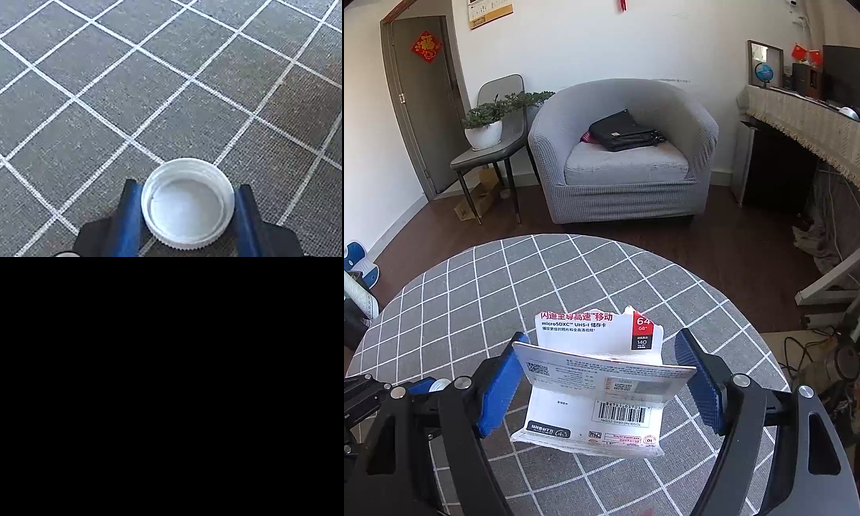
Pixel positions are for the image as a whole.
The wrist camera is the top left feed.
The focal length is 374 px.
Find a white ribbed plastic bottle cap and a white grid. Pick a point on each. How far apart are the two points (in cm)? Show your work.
White ribbed plastic bottle cap: at (188, 203), depth ≈ 12.1 cm
White grid: at (81, 74), depth ≈ 16.4 cm
Offset across the image ≈ 6.7 cm
Depth offset = 16.4 - 12.1 = 4.3 cm
Straight-line distance = sqrt(offset across the image^2 + depth offset^2) = sqrt(6.7^2 + 4.3^2) = 8.0 cm
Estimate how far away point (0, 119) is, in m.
0.147
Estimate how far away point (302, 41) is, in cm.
18.5
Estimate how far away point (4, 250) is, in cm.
11.3
